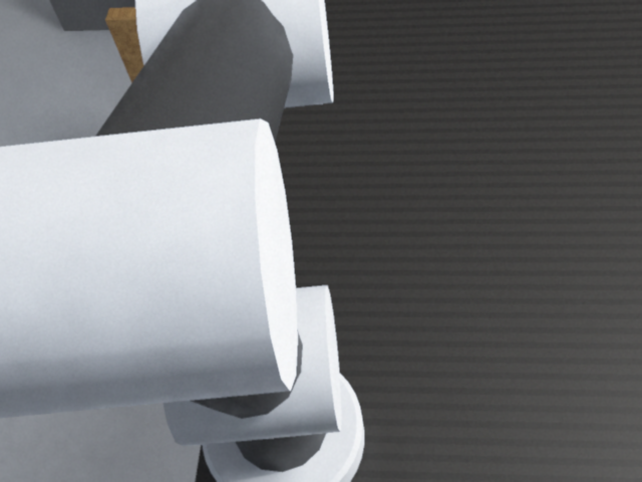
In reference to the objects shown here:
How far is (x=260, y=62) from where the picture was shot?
419 millimetres

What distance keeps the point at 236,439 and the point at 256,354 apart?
30.4 centimetres

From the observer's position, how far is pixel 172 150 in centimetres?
27.4

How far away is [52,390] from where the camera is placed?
277 millimetres

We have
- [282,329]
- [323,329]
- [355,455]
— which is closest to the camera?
[282,329]

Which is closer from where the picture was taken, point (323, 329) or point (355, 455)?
point (323, 329)

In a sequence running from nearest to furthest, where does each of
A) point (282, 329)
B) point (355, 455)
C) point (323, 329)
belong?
point (282, 329) < point (323, 329) < point (355, 455)

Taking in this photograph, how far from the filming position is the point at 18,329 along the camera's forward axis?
262 millimetres

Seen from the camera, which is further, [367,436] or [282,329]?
[367,436]

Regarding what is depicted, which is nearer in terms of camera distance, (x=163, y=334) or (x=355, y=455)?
(x=163, y=334)

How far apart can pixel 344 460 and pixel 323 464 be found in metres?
0.017

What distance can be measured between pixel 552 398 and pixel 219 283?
19.82 inches

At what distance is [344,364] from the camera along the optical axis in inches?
28.57

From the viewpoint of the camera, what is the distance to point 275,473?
2.103 feet

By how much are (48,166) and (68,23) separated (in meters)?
2.304

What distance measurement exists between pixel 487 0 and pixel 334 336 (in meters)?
0.558

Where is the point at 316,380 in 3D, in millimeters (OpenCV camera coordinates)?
(-3, 89, 515)

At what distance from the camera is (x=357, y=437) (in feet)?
2.137

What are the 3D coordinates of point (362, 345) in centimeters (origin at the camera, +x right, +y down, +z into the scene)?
(3.8, 9.6, 73.4)

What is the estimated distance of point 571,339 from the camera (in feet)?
2.342

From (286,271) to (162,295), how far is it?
76 mm

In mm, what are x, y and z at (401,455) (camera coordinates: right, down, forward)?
(68, 180, 673)

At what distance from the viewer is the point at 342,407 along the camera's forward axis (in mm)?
666
